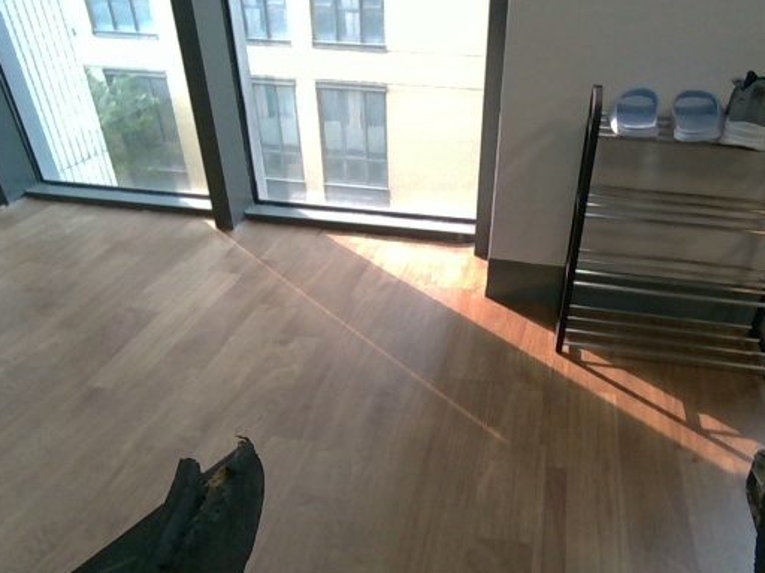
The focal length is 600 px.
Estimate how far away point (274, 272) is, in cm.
160.8
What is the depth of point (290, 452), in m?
1.075
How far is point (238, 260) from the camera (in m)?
1.665
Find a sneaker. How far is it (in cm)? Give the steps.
Position in the image: (750, 108)
Opposite edges: (743, 144), (756, 76)
Apparent size = sqrt((756 - 743)**2 + (144 - 76)**2) = 69 px
True size ~ 11.2 cm
Distance = focal length * true size / apparent size = 600 * 11.2 / 69 = 97.4 cm
